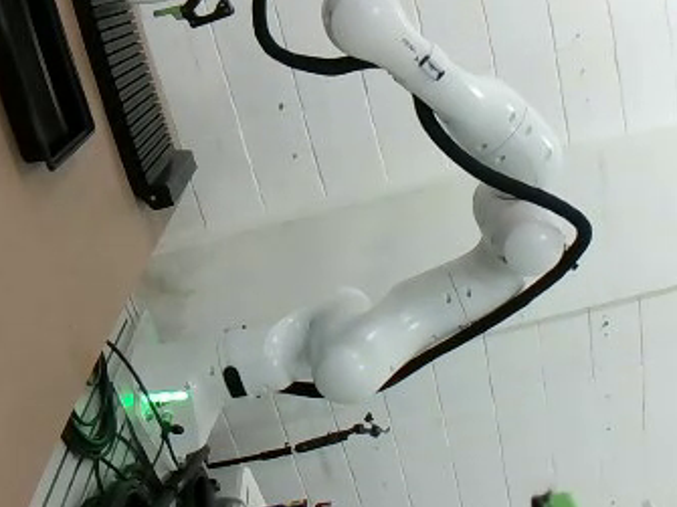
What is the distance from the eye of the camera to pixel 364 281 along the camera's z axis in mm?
2302

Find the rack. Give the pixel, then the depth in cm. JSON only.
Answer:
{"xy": [120, 25], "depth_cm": 93.1}

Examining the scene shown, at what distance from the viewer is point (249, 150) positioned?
7.034ft

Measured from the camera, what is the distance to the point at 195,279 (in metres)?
2.298

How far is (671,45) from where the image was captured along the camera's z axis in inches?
78.10

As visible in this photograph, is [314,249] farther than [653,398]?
No

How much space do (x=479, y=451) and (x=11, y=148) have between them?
2.323 meters

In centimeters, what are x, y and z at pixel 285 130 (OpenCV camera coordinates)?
(-15.5, -36.4, 212.0)

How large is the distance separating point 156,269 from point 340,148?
70.7cm

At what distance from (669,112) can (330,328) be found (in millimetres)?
1525

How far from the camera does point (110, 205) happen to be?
2.699 feet

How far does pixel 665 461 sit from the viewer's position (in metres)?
2.654

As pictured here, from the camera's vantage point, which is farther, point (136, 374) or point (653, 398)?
point (653, 398)

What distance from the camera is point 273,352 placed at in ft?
3.629

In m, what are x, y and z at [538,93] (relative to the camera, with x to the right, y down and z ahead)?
(0.588, -0.476, 2.061)

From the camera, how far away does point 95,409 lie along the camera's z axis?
3.157 feet

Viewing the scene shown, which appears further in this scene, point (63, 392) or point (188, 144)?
point (188, 144)

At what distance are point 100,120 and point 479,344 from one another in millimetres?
1809
